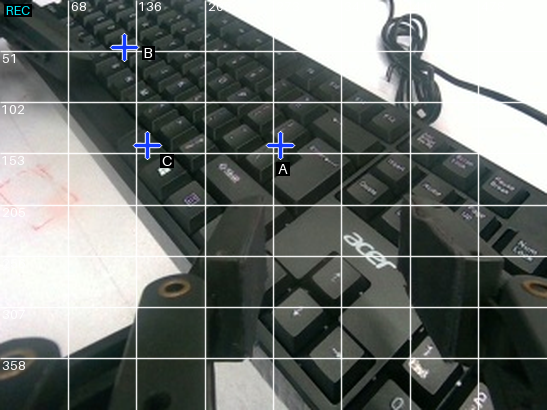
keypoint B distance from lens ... 9.7 inches.
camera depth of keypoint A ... 6.9 inches.
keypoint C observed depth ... 7.3 inches.
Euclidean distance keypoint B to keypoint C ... 4.0 inches.
